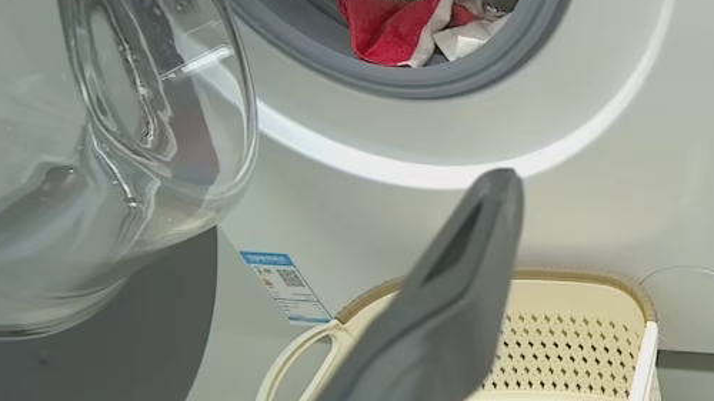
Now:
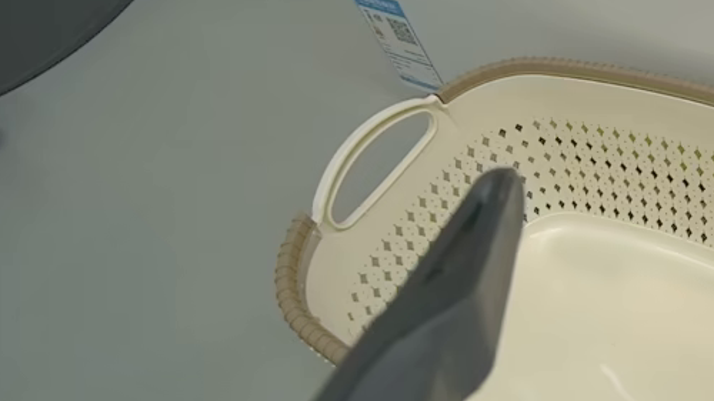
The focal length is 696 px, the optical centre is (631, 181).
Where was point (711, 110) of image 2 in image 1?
[550, 282]
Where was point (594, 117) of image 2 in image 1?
hidden
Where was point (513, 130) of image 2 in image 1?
hidden
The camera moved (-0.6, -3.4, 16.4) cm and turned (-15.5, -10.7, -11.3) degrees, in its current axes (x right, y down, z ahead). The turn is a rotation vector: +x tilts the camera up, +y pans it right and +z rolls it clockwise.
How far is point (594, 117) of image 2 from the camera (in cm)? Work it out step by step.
In image 1: hidden, so can't triangulate
Estimated depth ~ 43.7 cm
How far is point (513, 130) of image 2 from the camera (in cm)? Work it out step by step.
In image 1: hidden, so can't triangulate
Estimated depth ~ 45.7 cm
